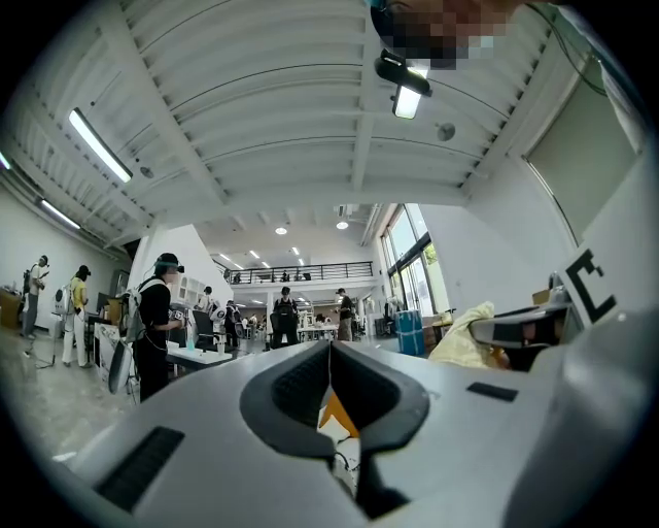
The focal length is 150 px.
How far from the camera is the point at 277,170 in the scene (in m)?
1.80

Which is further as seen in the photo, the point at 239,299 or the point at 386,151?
the point at 239,299

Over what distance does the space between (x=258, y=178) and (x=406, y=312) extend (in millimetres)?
3507

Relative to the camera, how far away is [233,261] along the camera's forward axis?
267.71 inches

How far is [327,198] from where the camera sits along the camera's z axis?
6.594 ft

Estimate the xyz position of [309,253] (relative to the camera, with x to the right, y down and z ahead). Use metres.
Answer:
(-0.878, -0.492, 6.732)

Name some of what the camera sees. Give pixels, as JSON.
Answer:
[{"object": "cloth", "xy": [464, 336]}]

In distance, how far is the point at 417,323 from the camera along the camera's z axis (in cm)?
281.3

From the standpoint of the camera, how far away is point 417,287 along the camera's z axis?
14.997ft

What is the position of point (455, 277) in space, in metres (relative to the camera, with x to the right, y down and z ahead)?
(2.520, 0.270, 2.606)

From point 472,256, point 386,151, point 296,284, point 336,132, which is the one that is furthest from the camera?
point 296,284

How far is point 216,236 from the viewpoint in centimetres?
640.8

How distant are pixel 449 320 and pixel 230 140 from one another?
4.59 metres

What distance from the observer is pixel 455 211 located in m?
2.45

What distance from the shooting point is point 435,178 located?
1.98 m

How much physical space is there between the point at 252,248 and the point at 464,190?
23.801 ft

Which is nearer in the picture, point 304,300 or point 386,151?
point 386,151

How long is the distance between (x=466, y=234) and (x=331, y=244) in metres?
5.18
